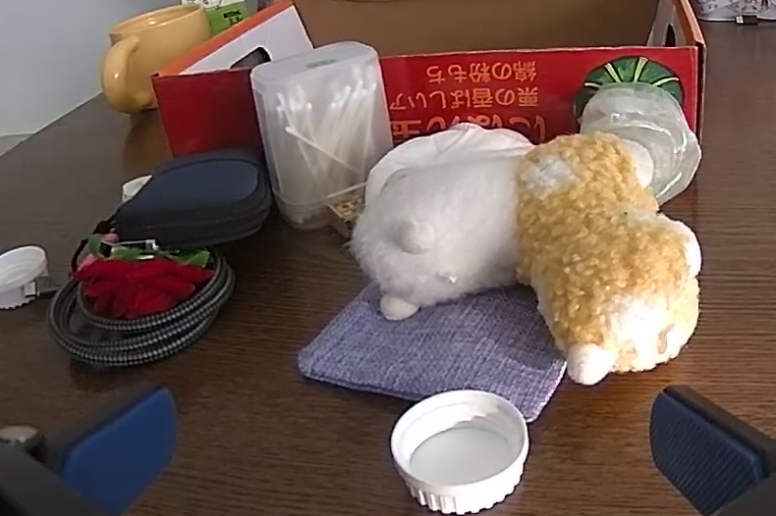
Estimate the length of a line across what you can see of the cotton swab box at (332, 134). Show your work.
Actual span ≈ 6.4 cm
Endpoints: (264, 147), (388, 124)
Apparent span = √((388 − 264)² + (147 − 124)²) = 126 px
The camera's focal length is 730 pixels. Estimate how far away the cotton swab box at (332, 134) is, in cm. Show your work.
Depth = focal length × actual span ÷ apparent span = 730 × 6.4 ÷ 126 = 37.1 cm
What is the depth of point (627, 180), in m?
0.261
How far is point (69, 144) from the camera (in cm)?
58.0
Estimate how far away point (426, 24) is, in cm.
60.1
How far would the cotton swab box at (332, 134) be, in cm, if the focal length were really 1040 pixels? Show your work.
Depth = focal length × actual span ÷ apparent span = 1040 × 6.4 ÷ 126 = 52.8 cm
